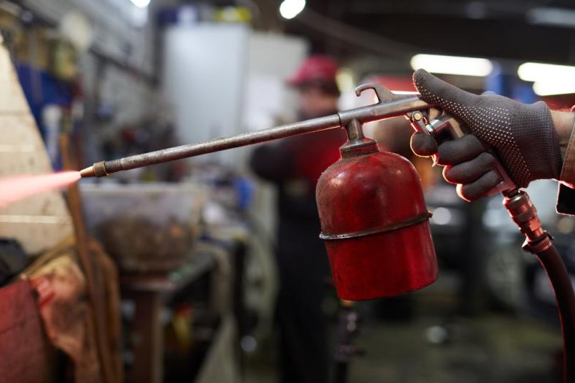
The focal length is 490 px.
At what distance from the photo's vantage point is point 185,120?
4.80m

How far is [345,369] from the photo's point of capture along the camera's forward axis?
1.56m

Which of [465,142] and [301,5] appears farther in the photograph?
[301,5]

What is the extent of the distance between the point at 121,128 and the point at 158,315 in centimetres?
194

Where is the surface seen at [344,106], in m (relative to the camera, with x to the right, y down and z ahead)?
(0.75, -1.11, 6.43)

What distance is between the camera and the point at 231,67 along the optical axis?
4707mm

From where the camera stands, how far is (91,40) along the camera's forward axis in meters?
3.04

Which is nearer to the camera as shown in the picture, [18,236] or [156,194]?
[18,236]

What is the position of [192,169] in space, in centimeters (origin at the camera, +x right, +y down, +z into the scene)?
(-84, -20, 434)

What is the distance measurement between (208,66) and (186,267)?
2.83 metres

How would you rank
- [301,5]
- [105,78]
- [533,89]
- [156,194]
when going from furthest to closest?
[533,89] → [301,5] → [105,78] → [156,194]

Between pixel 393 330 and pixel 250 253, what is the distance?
1699 millimetres

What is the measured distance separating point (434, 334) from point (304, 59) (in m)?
3.35

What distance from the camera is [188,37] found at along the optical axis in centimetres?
466

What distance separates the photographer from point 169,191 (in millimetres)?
2037

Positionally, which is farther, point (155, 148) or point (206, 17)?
point (206, 17)

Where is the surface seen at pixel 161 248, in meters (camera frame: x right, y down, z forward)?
(-0.52, 0.23, 2.01)

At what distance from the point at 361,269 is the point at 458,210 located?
5619mm

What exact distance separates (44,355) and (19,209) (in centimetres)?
42

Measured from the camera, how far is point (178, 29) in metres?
4.65

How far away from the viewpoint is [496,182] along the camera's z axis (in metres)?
1.06

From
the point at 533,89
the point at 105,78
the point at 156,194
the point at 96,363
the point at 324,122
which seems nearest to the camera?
the point at 324,122

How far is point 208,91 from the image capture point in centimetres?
476
